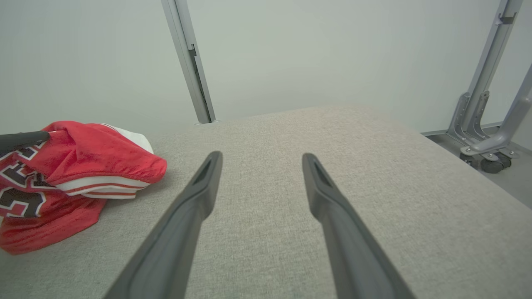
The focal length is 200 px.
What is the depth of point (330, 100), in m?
0.73
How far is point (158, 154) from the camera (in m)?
0.34
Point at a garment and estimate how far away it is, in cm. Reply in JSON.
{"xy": [94, 163], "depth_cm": 20.6}
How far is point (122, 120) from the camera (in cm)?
70.6
